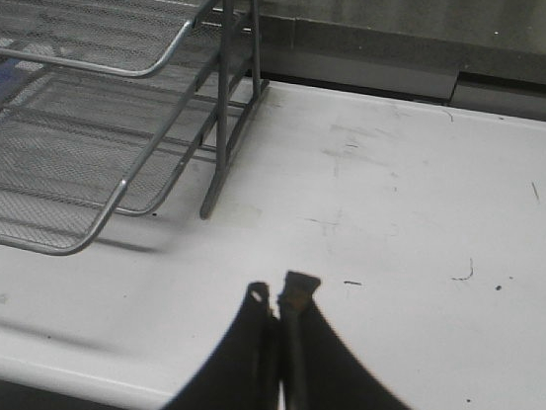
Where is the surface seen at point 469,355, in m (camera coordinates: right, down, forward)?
(0.152, 0.116, 0.385)

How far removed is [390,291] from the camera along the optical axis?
0.425 metres

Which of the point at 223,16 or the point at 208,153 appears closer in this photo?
the point at 223,16

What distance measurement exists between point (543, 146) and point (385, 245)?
0.295 meters

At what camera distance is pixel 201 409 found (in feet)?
0.219

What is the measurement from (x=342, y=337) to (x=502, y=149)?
1.165ft

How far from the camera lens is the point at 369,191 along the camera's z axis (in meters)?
0.526

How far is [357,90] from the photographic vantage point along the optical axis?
26.68 inches

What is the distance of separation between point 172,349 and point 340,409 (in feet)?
1.073

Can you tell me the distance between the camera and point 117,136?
1.788 ft

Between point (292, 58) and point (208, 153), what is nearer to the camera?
point (208, 153)

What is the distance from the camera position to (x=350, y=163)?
56.1 cm

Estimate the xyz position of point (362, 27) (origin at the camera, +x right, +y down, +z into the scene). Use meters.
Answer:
(0.114, -0.226, 0.614)

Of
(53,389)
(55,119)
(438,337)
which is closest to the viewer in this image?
(53,389)

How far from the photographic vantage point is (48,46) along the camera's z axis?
391 millimetres

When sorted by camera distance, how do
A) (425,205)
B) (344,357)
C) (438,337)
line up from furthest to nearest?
(425,205) → (438,337) → (344,357)

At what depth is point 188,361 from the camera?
366 mm

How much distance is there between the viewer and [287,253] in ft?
1.480

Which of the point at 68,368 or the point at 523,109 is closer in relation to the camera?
the point at 68,368

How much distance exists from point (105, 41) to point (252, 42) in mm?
197

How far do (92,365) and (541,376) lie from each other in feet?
1.093

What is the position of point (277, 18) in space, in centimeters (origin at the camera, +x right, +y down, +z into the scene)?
(0.6, -24.2, 62.2)

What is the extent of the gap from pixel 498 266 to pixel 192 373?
0.291 metres
